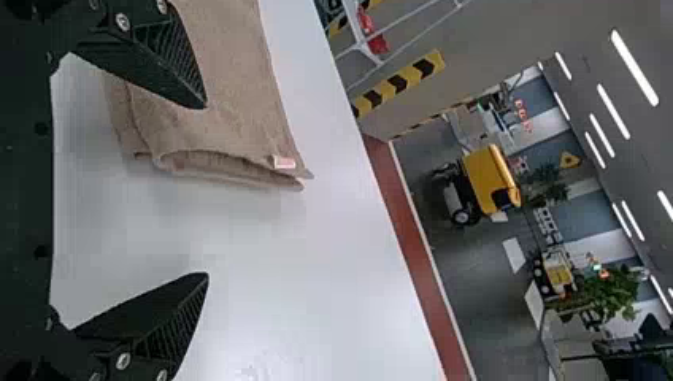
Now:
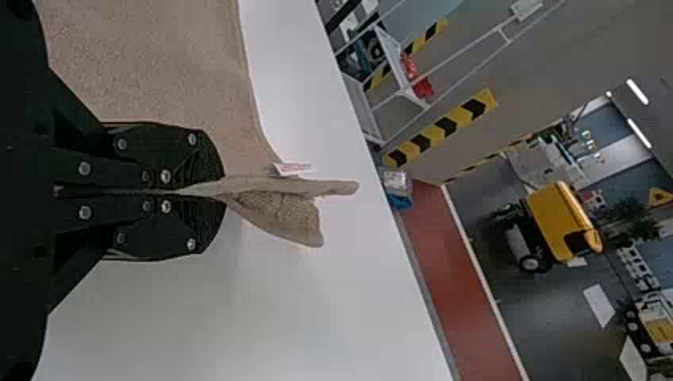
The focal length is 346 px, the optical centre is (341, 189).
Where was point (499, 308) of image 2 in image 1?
[433, 254]
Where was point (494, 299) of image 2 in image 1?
[429, 246]
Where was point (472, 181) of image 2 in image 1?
[416, 141]
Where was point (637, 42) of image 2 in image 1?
[565, 18]
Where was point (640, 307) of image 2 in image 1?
[545, 256]
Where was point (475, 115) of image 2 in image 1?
[424, 74]
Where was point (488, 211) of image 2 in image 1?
[428, 169]
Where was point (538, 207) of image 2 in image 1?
[472, 166]
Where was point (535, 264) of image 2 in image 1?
[465, 217]
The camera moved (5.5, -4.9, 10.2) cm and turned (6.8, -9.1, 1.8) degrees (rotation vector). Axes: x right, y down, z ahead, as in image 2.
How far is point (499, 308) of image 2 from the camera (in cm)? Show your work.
Match in image 1: (433, 254)
Lens distortion: small
Corrected for the turn = (433, 254) rotated by (-6.8, 9.1, -1.8) degrees = (502, 299)
Parallax in y = 299 - 308 = -9 px, too small to triangulate
Depth by eye: about 270.2 cm
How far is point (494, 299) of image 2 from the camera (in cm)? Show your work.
Match in image 1: (429, 246)
Lens distortion: small
Corrected for the turn = (429, 246) rotated by (-6.8, 9.1, -1.8) degrees = (497, 290)
Parallax in y = 290 - 299 = -9 px, too small to triangulate
Depth by eye: about 273.0 cm
